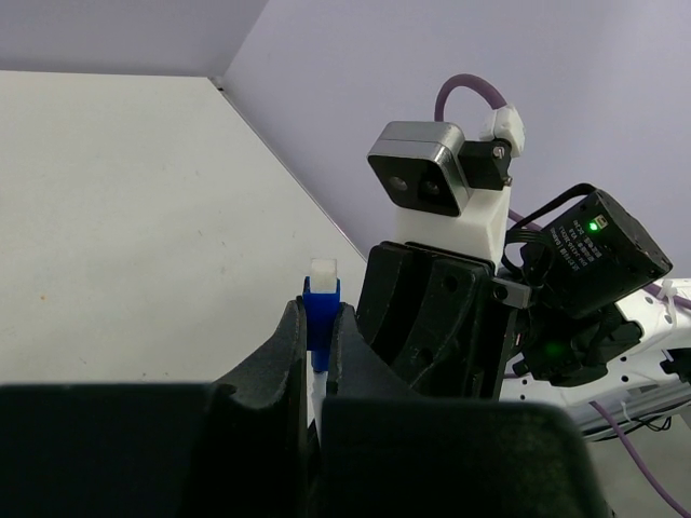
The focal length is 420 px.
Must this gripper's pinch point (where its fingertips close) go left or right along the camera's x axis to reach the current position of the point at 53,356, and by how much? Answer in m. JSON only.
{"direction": "left", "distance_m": 0.258}

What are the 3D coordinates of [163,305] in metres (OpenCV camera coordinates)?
(-0.207, 0.051, 0.484)

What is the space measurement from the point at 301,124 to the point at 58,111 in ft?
1.409

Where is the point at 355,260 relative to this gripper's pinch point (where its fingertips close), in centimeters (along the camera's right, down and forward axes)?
(2.9, -2.0, 66.3)

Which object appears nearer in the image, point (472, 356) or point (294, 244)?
point (472, 356)

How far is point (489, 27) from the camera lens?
660mm

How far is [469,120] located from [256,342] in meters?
0.505

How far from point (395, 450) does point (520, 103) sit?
75.4 centimetres

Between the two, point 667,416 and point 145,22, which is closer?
point 145,22

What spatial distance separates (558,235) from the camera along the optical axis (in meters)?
0.236

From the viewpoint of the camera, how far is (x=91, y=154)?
0.537 m

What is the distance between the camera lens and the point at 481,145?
183mm

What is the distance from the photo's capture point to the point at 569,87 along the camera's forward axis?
0.643 m

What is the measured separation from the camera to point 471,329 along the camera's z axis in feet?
0.608

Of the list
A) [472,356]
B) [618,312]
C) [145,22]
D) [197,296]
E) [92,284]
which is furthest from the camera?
[145,22]

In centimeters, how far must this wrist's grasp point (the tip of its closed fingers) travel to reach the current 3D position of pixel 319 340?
4.3

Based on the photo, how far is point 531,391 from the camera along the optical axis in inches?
20.03

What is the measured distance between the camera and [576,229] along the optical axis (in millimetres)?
229

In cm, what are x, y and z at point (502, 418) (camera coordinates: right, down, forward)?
(1.3, 1.3, 3.4)

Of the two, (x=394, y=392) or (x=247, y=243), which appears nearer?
(x=394, y=392)

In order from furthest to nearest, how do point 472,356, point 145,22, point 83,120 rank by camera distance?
point 145,22
point 83,120
point 472,356

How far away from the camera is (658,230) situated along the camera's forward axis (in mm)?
658

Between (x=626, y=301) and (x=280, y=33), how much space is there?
2.482ft

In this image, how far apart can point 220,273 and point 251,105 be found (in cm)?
47.0

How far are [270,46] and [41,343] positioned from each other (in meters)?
0.679

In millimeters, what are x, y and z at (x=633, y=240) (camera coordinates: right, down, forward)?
(146, -11, 212)

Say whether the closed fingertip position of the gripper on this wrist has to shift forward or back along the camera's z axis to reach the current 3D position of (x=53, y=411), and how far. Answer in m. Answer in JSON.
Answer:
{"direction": "back", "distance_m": 0.115}
